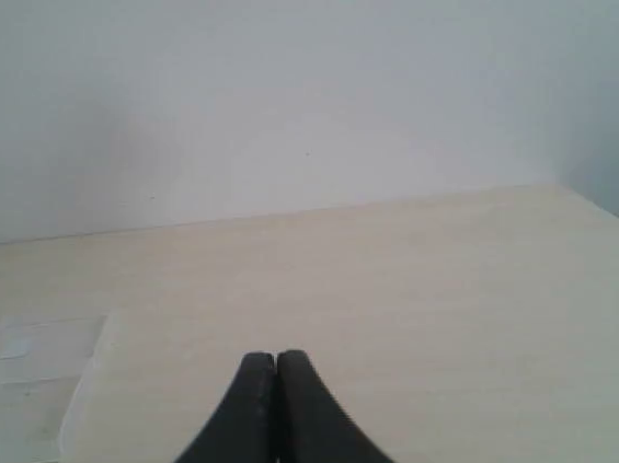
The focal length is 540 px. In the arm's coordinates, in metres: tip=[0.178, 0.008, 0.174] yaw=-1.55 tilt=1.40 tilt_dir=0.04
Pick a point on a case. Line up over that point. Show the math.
Case: pixel (16, 394)
Going straight down, the gripper lands: below the picture
Gap right in the picture ≈ -0.221 m
Gap up in the picture ≈ 0.242 m
Picture right, in the arm's axes = (cos(yaw), sin(yaw)) = (cos(-1.55), sin(-1.55)) = (0.021, -1.000)
Picture up, in the arm's axes = (-sin(yaw), cos(yaw)) = (1.000, 0.021)
Move = gap right * picture right + gap up * picture up = -0.221 * (0.021, -1.000) + 0.242 * (1.000, 0.021) = (0.237, 0.226) m
Goal = tip + move = (0.178, 0.008) + (0.237, 0.226) = (0.415, 0.234) m
Distance to move = sqrt(0.237^2 + 0.226^2) = 0.327 m
Lined up already (within 0.02 m)? 0.327 >= 0.02, so no
